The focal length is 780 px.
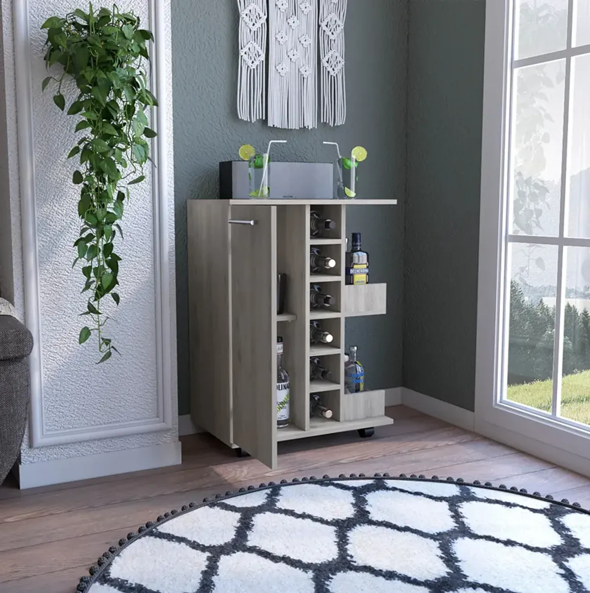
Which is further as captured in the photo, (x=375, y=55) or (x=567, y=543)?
(x=375, y=55)

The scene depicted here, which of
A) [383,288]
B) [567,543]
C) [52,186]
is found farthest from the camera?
[383,288]

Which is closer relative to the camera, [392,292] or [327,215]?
[327,215]

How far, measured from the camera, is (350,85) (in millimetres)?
3131

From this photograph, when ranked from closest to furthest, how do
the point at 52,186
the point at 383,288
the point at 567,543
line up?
1. the point at 567,543
2. the point at 52,186
3. the point at 383,288

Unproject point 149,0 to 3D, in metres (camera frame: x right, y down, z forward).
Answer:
(-0.46, -0.93, 2.45)

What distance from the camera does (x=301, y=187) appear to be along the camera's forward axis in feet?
9.19

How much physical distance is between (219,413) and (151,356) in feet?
1.07

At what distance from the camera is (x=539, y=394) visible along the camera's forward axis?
2.71 metres

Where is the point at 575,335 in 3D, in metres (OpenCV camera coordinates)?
(0.92, 0.13, 2.55)

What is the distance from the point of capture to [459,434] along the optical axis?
297 cm

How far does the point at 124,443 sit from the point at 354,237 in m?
1.08

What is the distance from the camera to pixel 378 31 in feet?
10.4

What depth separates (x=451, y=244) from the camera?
3070 mm

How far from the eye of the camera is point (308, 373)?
265 cm

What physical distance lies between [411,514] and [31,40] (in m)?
1.76

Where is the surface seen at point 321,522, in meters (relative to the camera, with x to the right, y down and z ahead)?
(0.07, 0.61, 2.11)

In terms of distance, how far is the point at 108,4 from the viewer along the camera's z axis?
7.84 ft

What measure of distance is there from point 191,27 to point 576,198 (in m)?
1.47

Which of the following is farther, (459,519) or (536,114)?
(536,114)

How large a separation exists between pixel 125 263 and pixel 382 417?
3.70 feet

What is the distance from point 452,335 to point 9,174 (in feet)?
5.74

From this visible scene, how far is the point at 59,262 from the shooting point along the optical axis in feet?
7.89
